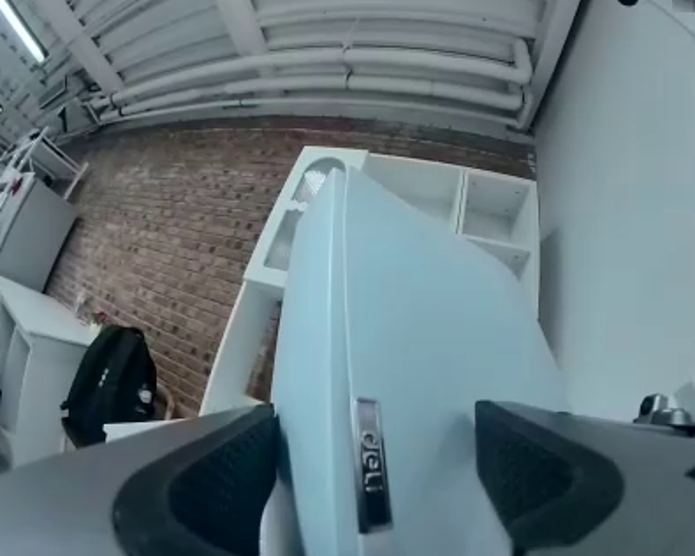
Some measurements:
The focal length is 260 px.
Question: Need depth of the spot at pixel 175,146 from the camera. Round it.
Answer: About 2.0m.

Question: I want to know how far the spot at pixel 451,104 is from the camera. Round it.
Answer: The depth is 1.3m.

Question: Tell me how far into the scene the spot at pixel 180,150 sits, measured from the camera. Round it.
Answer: Somewhere near 2.0m.

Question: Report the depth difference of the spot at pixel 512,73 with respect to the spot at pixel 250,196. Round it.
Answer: About -0.6m.

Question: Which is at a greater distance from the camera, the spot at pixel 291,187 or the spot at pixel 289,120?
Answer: The more distant is the spot at pixel 289,120.

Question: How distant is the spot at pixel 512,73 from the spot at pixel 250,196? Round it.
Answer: Looks like 1.6m.

